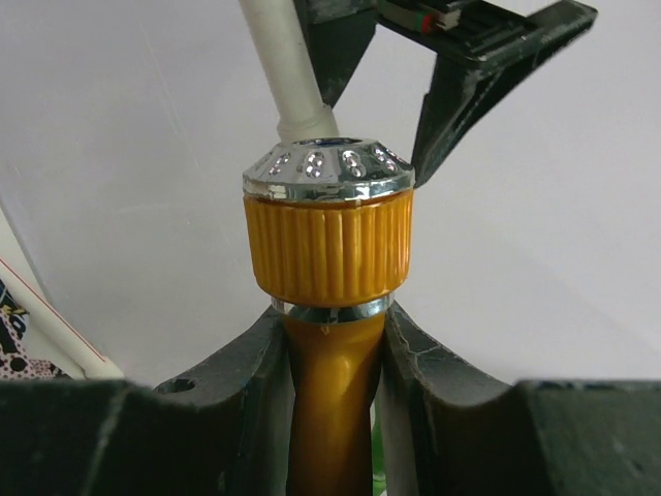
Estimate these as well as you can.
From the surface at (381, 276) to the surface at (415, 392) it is 3.1 cm.
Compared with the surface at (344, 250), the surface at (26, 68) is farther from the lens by 45.9 cm.
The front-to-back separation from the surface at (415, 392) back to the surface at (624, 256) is 56.0 cm.
